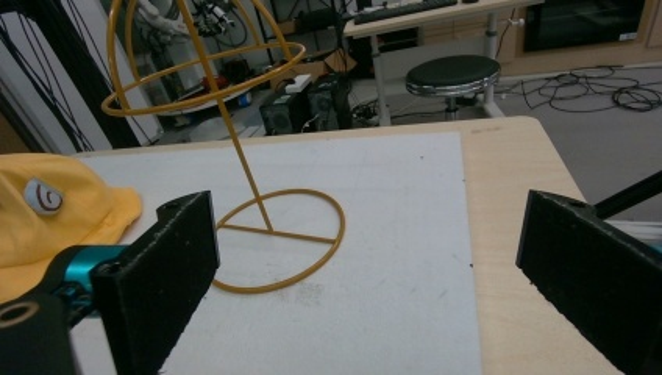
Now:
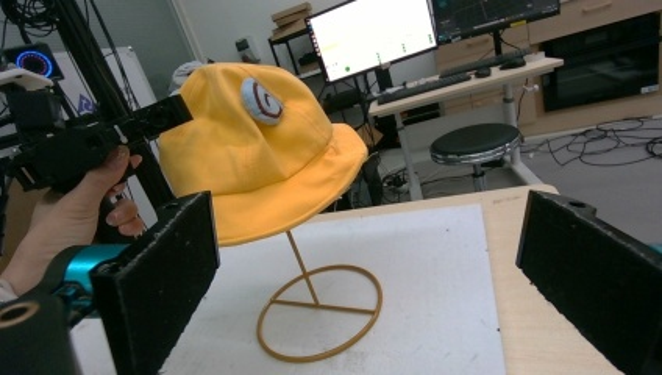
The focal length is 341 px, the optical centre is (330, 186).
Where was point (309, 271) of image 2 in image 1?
[264, 194]
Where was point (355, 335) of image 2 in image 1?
[311, 265]
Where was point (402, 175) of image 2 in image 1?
[372, 107]
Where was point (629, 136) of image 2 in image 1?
[599, 84]
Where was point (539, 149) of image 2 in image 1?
[512, 90]
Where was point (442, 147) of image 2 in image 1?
[418, 77]
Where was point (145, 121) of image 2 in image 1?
out of view
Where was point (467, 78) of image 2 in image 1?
[453, 3]
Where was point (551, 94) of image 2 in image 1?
[533, 33]
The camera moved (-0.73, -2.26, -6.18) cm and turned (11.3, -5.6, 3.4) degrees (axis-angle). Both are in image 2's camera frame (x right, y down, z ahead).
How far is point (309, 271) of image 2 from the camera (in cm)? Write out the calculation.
Match in image 1: (264, 194)
Lens distortion: small
Corrected for the turn = (264, 194) rotated by (-11.3, 5.6, -3.4) degrees = (300, 265)
Parallax in x = 300 - 309 = -9 px, too small to triangulate
Depth ≈ 49.8 cm
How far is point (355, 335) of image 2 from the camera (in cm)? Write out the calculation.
Match in image 1: (311, 265)
Lens distortion: small
Corrected for the turn = (311, 265) rotated by (-11.3, 5.6, -3.4) degrees = (351, 340)
Parallax in y = 340 - 335 = 5 px, too small to triangulate
Depth ≈ 35.2 cm
